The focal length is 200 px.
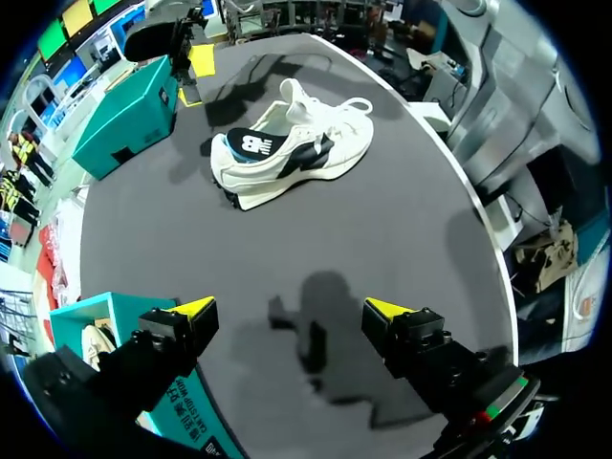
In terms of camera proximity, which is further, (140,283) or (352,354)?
(140,283)

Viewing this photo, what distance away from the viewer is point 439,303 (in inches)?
10.13

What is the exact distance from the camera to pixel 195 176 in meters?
0.352

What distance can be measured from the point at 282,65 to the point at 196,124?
351mm

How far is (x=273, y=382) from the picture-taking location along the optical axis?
23.1 cm

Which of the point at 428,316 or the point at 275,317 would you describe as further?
the point at 275,317

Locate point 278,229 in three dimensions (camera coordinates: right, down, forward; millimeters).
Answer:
(-30, 2, 311)

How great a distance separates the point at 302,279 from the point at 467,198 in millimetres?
388

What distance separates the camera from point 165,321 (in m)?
0.062

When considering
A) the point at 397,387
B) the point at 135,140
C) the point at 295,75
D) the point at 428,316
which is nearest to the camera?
the point at 428,316

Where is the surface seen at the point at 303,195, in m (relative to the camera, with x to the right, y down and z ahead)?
(0.009, -0.053, 0.329)

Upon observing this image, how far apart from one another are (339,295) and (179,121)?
558 mm

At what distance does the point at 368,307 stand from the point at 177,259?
1.029ft

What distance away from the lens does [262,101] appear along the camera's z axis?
16.64 inches

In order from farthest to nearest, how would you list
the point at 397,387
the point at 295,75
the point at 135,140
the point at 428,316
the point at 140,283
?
the point at 295,75
the point at 135,140
the point at 140,283
the point at 397,387
the point at 428,316

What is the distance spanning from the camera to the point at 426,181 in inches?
13.19

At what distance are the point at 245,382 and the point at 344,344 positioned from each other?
0.160 m

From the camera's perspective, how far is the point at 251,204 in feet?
1.039

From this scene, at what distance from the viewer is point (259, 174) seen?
0.264 meters

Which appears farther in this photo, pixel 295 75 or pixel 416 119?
pixel 295 75

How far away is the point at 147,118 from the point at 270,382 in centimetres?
58.2

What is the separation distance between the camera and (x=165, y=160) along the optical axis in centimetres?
37.4

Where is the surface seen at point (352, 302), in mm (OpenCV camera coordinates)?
(78, 108, 269)
